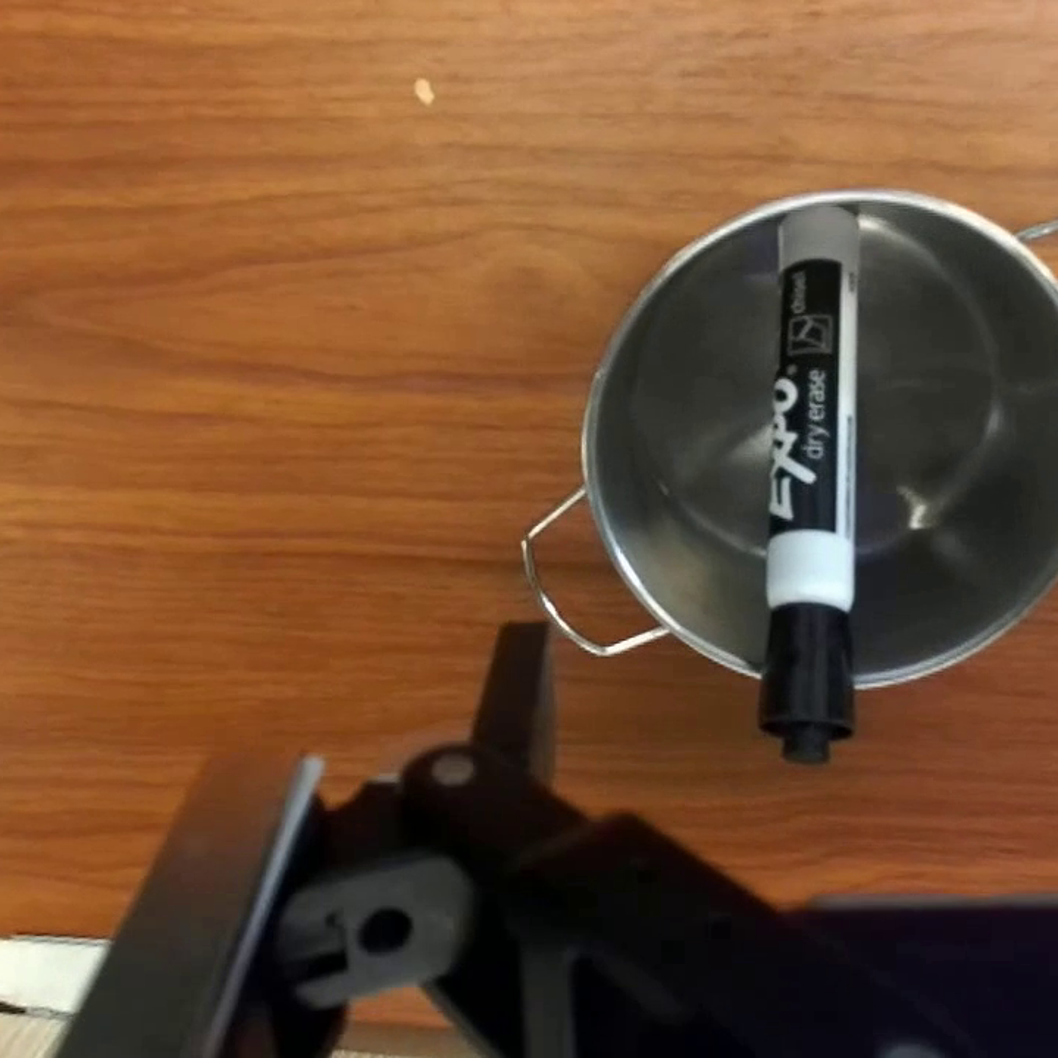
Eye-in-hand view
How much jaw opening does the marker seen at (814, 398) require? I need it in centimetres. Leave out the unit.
1.6
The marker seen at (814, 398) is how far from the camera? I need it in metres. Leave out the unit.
0.209
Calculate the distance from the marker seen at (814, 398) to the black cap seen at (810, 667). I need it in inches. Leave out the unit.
2.1
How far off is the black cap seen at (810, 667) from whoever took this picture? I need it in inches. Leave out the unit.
7.5
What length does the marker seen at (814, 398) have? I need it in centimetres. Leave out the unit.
10.3
